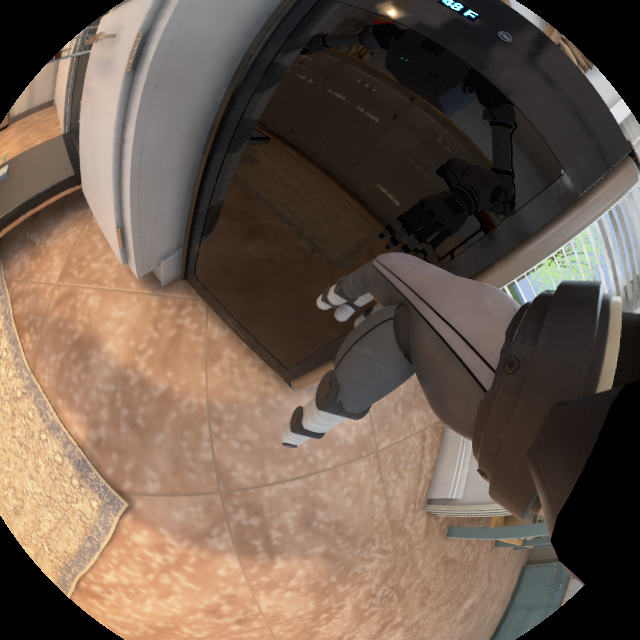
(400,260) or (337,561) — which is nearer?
(400,260)

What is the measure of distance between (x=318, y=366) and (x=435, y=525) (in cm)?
97.0

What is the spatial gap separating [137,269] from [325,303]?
1.563 ft

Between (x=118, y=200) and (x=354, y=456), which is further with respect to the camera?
(x=354, y=456)

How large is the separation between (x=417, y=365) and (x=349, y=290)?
9.5cm

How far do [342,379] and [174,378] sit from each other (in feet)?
1.713

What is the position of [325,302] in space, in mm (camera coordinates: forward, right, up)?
(187, 5, 15)

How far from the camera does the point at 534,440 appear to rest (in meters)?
0.022

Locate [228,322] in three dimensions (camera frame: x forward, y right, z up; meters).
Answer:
(0.552, -0.237, -0.006)

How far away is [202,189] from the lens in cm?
32.8

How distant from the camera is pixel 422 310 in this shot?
0.212 ft

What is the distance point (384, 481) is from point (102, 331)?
0.954m

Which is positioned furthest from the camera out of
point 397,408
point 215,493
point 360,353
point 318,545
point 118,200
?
point 397,408

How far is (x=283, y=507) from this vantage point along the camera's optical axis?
1.417 feet

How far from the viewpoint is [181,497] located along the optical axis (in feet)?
1.069

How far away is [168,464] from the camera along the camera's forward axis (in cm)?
35.0

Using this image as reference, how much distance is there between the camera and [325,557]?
1.277 ft

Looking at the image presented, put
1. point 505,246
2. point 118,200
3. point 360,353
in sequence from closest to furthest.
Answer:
1. point 360,353
2. point 505,246
3. point 118,200

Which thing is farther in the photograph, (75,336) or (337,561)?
(337,561)

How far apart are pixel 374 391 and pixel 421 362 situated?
27 mm

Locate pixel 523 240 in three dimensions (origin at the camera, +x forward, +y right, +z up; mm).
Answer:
(160, 216, 85)

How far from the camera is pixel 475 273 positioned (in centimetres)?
21.3

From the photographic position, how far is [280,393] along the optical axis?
587 millimetres
